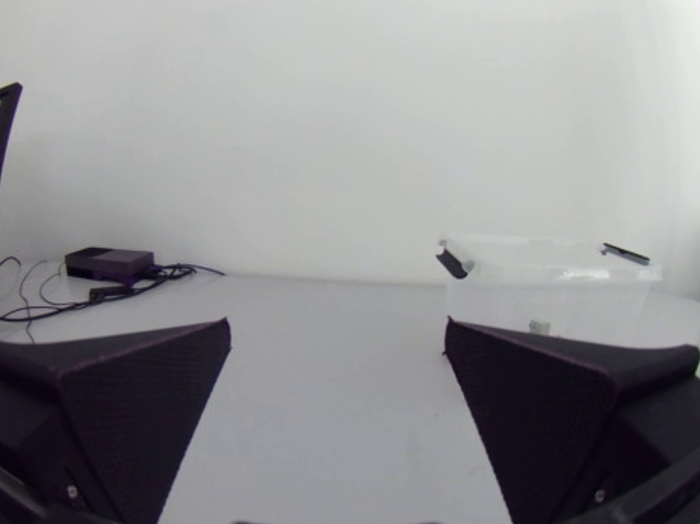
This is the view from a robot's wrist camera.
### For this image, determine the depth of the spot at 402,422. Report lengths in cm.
34.0

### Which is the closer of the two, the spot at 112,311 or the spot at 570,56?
spot at 112,311

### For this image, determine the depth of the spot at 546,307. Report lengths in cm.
31.5

